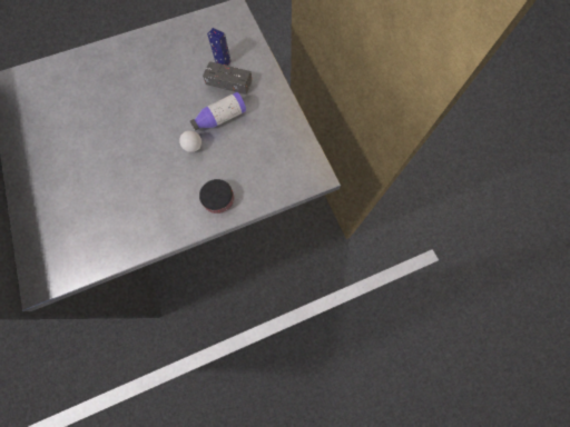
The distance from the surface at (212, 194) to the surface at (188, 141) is 157 mm.
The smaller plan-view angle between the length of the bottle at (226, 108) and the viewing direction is 61 deg.
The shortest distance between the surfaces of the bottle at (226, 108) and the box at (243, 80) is 28 mm.
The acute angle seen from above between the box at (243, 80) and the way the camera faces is 71 deg.
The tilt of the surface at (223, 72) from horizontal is 0 deg.
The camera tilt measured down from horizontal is 72 deg.
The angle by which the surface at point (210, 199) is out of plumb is 90 deg.
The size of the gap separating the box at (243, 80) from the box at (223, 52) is 22 mm.
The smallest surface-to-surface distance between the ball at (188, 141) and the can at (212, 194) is 103 mm.
